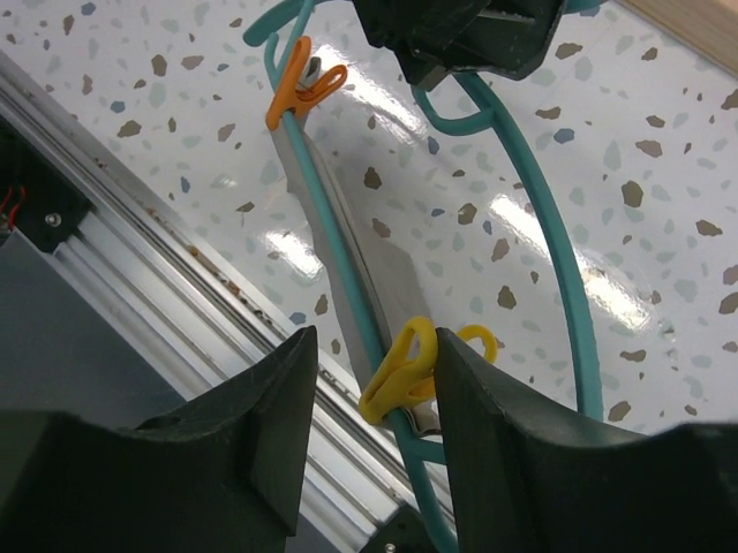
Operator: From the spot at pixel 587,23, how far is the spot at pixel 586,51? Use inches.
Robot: about 0.9 in
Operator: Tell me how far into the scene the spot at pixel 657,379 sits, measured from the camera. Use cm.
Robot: about 36.1 cm
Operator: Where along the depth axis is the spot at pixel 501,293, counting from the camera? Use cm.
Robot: about 37.9 cm
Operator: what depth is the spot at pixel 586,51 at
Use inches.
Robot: about 14.1 in
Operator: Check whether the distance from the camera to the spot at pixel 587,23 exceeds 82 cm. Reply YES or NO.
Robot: NO
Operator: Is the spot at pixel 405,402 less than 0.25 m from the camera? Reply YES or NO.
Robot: YES
